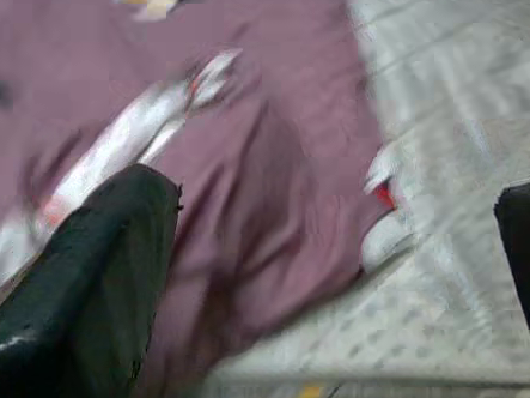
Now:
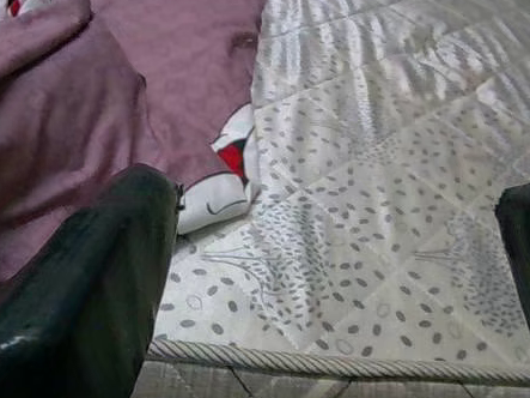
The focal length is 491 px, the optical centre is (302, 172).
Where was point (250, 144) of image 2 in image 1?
[392, 182]
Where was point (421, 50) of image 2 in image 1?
[507, 70]
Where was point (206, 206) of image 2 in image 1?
[382, 245]
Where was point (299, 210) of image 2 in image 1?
[453, 237]
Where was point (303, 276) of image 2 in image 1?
[477, 298]
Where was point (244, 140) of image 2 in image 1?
[387, 180]
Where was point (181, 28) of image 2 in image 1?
[305, 81]
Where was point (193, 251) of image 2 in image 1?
[377, 285]
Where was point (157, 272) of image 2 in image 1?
on the gripper
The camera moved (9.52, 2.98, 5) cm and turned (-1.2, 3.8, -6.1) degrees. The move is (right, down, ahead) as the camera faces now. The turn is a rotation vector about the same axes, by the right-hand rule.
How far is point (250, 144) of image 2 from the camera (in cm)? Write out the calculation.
Match in image 1: (392, 182)
Lens distortion: small
Corrected for the turn = (392, 182) rotated by (1.2, -3.8, 6.1) degrees = (358, 179)
Disparity in x = 358 - 250 = 108 px
Pixels from centre = 358 - 302 = 56 px
Depth = (focal length * move right - pixels from centre * move ahead) / disparity = (491 * 9.52 - 56 * 5) / 108 = (4674.32 - 280) / 108 = 4394.32 / 108 = 40.7 cm
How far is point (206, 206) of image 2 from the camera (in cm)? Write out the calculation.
Match in image 1: (382, 245)
Lens distortion: small
Corrected for the turn = (382, 245) rotated by (1.2, -3.8, 6.1) degrees = (341, 240)
Disparity in x = 341 - 206 = 135 px
Pixels from centre = 341 - 302 = 39 px
Depth = (focal length * move right - pixels from centre * move ahead) / disparity = (491 * 9.52 - 39 * 5) / 135 = (4674.32 - 195) / 135 = 4479.32 / 135 = 33.2 cm
